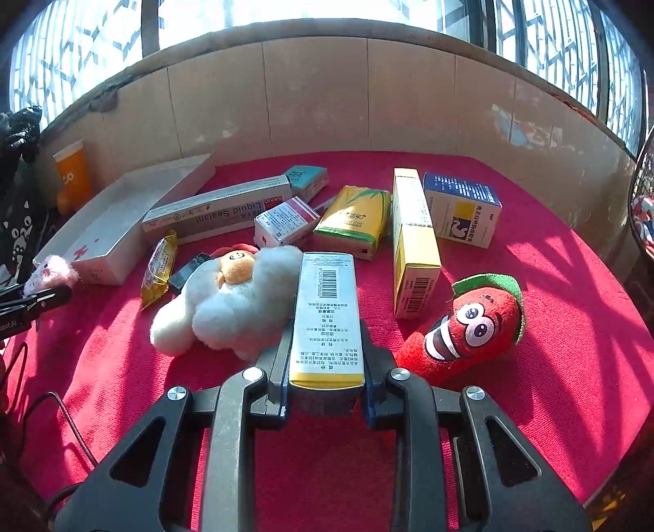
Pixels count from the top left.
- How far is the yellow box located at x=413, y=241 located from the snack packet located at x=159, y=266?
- ~206 millimeters
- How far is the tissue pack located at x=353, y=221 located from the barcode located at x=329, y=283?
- ~118 millimeters
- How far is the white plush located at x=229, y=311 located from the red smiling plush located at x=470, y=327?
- ~119 millimeters
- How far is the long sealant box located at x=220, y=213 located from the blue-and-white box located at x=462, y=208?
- ~240 millimeters
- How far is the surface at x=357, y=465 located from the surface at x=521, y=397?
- ~110 millimeters
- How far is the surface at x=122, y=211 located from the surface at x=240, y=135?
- ~271 millimeters
